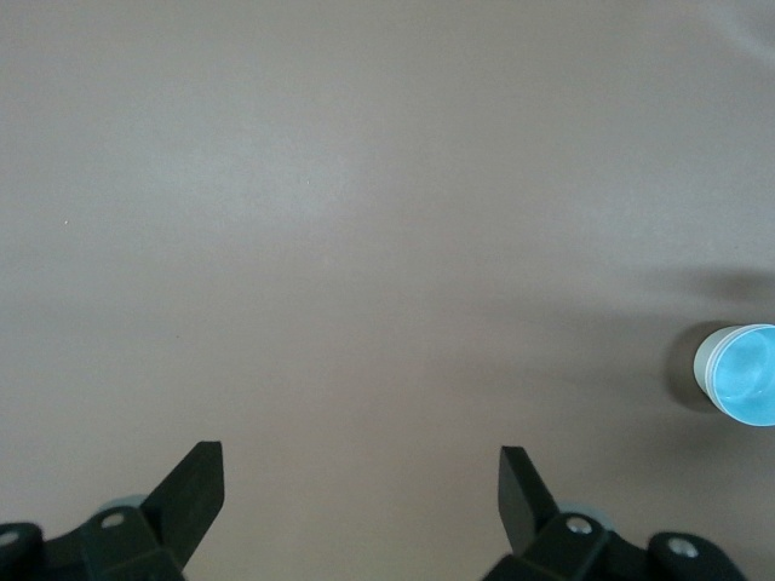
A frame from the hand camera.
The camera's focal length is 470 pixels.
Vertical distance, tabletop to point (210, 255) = 0.0 in
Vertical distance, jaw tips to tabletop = 17.5 in
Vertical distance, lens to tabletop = 23.6 in
